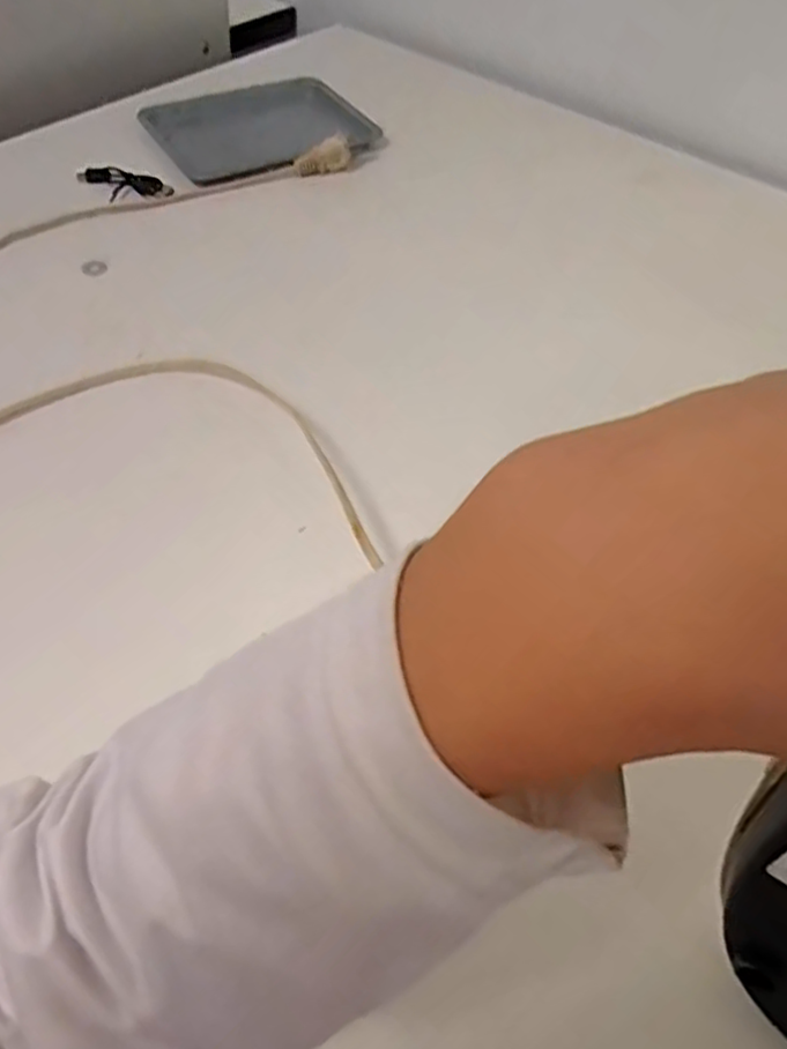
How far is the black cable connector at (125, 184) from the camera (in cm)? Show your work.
Opposite edges: (79, 181), (163, 182)
True span ≈ 6.2 cm
Span in pixels = sqrt((163 - 79)^2 + (182 - 181)^2) = 84 px
Focal length ≈ 770 px
Distance from the camera = focal length * true span / span in pixels = 770 * 6.2 / 84 = 56.8 cm
